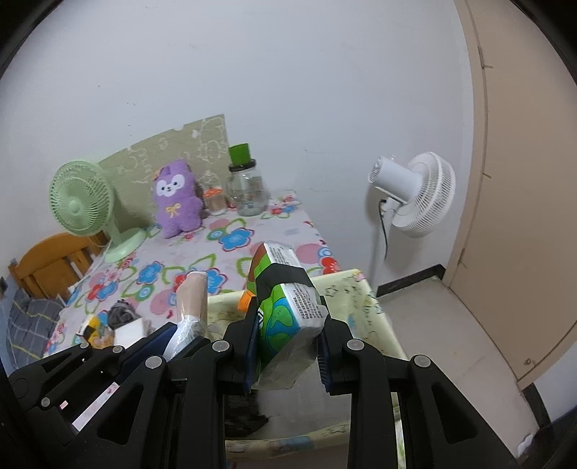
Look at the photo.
Depth reading at the spot at 268,311? In centimetres, please. Digits only.
=> 9.7
What's the range from the camera to the spot at 331,166? In centimetres, please. Digits only.
=> 70.2
How far are the spot at 298,347 and the spot at 420,135 from each other? In centimetres, please. Digits only.
=> 92.0
Is it the spot at 420,135 or the spot at 182,71 that's farther from the camera?
=> spot at 420,135
Can you tell if the spot at 298,347 is closer to the camera than the spot at 412,105? Return a boolean.
=> true
Find the real distance, not the image one, between the spot at 268,311 and the spot at 412,105. In centimetres, please. Digits only.
=> 88.8
What distance separates the spot at 288,93 from the camera? In centimetres, please. Digits only.
=> 54.7
